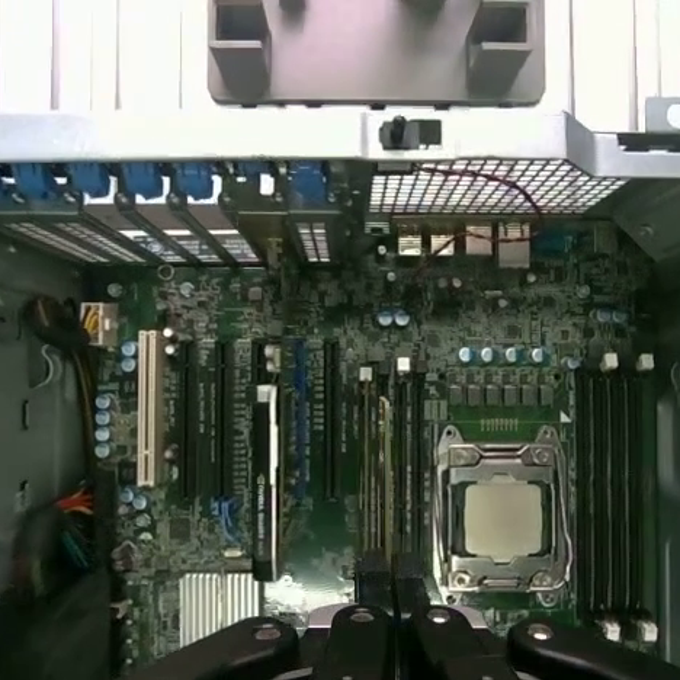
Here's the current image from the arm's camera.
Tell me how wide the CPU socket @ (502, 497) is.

about 2.9 in

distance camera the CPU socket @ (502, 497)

about 12.6 in

